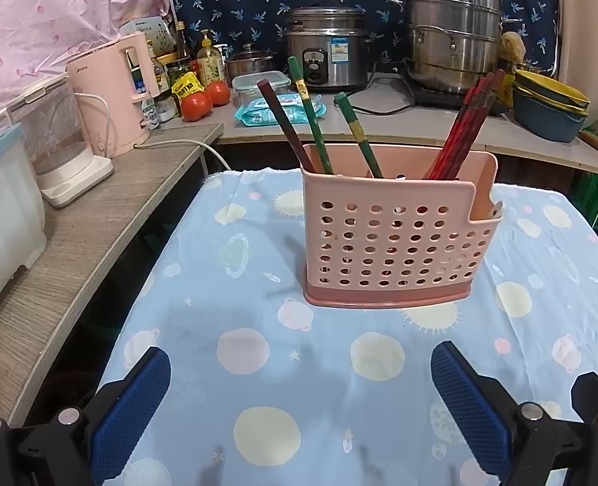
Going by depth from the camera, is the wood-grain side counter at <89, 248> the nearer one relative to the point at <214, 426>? No
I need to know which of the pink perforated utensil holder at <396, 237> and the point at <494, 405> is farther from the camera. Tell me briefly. The pink perforated utensil holder at <396, 237> is deeper.
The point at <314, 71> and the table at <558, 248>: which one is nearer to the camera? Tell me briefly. Closer: the table at <558, 248>
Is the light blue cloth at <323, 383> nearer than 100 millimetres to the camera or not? No
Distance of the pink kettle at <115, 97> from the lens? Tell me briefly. About 525 millimetres.
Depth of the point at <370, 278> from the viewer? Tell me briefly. I'd say 292 millimetres.
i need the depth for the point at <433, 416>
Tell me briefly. Close to 220 millimetres.
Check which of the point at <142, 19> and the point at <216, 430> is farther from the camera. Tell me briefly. The point at <142, 19> is deeper.
